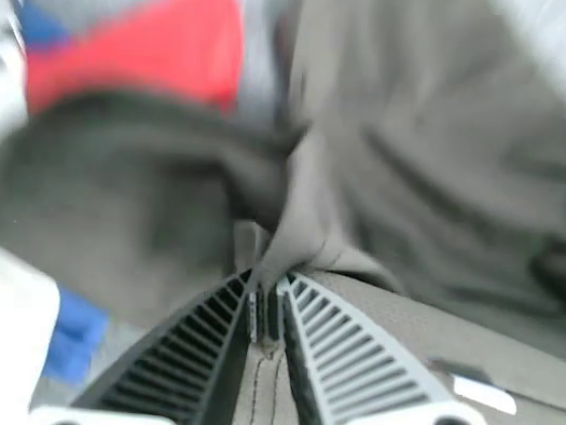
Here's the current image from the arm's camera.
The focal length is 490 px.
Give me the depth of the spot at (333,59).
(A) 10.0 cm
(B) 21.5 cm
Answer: (B)
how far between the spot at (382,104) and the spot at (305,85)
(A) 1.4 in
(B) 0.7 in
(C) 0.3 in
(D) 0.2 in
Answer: (A)
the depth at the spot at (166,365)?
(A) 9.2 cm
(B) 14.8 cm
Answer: (A)
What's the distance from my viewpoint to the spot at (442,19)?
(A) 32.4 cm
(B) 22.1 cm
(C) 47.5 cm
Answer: (B)
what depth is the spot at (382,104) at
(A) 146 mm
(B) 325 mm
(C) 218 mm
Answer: (C)
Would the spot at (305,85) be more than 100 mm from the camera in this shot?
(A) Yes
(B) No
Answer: (A)
